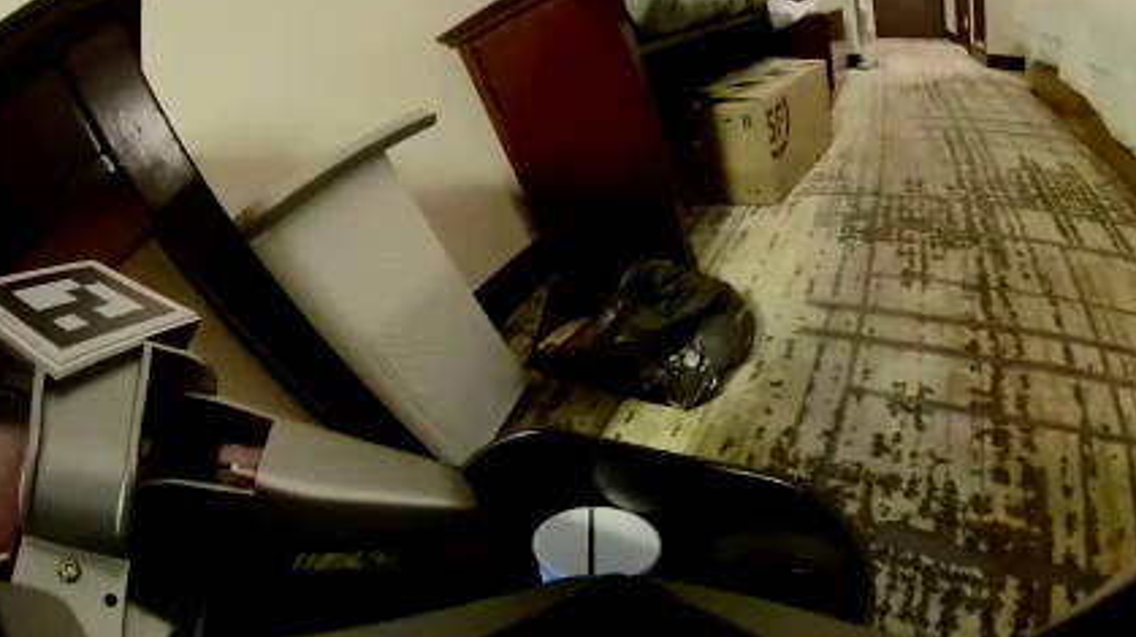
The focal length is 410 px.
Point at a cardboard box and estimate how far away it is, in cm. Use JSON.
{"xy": [760, 134], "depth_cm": 95.9}
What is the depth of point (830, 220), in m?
0.952
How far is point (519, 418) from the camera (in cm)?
77.8
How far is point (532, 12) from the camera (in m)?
0.625
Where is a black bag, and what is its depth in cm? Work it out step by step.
Location: (668, 337)
Opposite edges: (629, 394), (667, 264)
Apparent size = sqrt((667 - 629)**2 + (394 - 264)**2) = 135 px
Real size ~ 23.0 cm
Distance from the camera = focal length * real size / apparent size = 410 * 23.0 / 135 = 69.9 cm
